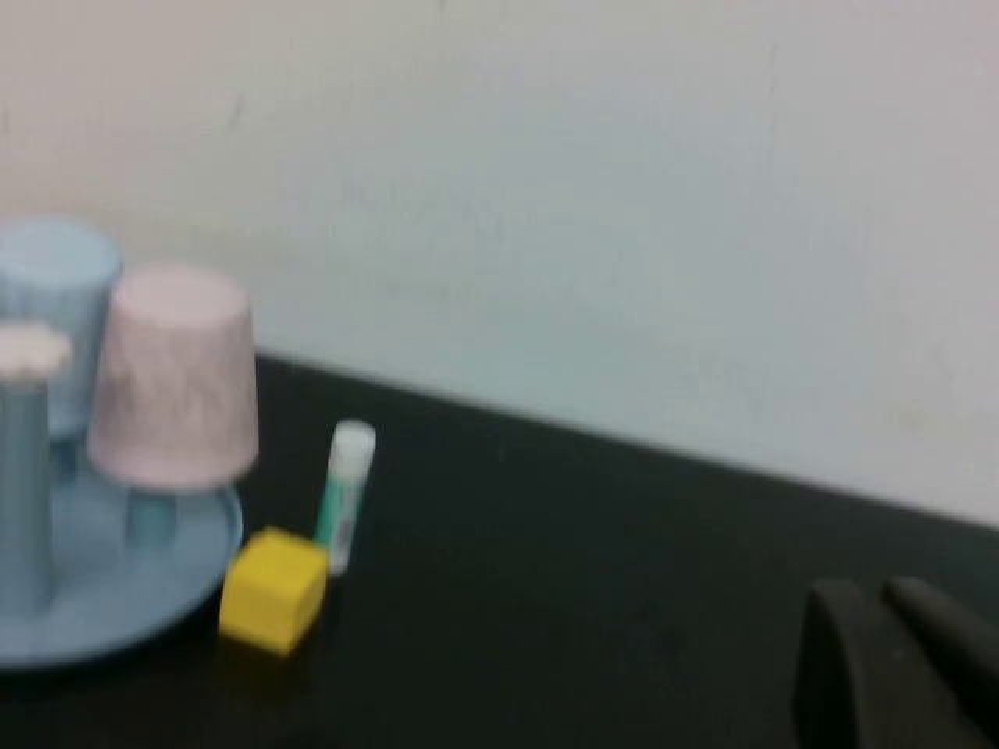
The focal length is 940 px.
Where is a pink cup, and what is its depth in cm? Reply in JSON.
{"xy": [172, 375], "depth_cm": 35.5}
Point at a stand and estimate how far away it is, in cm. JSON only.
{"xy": [141, 570], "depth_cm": 39.4}
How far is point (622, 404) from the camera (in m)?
0.586
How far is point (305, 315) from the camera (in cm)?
57.3
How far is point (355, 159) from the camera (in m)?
0.525
